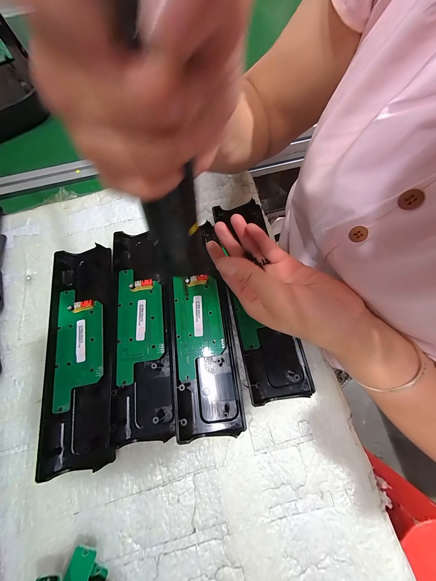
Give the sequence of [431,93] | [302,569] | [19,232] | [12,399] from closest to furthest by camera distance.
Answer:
[431,93] < [302,569] < [12,399] < [19,232]

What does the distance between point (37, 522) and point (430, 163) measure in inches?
16.55

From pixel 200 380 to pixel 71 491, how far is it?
16.2 cm

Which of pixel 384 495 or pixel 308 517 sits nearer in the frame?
pixel 308 517

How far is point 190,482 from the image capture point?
20.3 centimetres

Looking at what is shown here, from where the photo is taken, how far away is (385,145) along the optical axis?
124 mm

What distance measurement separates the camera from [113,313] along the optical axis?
25.2 cm

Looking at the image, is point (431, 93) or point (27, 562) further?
point (27, 562)

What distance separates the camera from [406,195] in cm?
12.1

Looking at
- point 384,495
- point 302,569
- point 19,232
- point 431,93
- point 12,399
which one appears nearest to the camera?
point 431,93

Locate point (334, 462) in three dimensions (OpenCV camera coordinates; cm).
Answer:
(11.4, 16.7, 20.1)

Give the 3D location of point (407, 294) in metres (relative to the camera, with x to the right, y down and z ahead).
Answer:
(0.127, 0.003, 0.138)

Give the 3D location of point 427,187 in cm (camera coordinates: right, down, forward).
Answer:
(11.7, -5.8, 11.5)

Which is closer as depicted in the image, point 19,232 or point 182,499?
point 182,499

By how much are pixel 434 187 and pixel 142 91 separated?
151 millimetres

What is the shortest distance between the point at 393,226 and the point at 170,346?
0.226 metres

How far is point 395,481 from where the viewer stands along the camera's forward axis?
52.1 centimetres

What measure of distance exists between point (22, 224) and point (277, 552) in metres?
0.501

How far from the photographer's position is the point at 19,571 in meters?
0.186

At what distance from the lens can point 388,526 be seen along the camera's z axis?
0.190m

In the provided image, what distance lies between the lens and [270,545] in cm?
18.5

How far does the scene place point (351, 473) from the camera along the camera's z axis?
197 millimetres

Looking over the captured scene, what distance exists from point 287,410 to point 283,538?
0.337 ft
